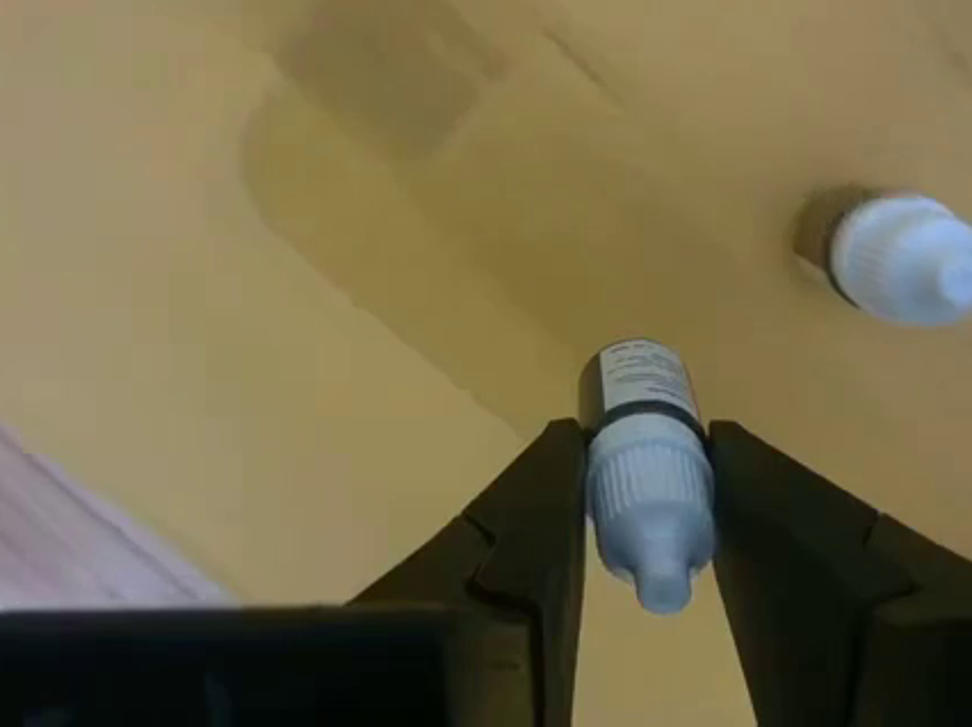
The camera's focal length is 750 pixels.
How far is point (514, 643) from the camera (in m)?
0.052
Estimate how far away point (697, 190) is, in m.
0.134
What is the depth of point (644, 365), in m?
0.110
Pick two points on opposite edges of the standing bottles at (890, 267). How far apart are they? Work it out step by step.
Physical size ≈ 1.8 cm
Edge pixels: (884, 319), (901, 192)
Apparent size = sqrt((901 - 884)^2 + (319 - 192)^2) = 128 px
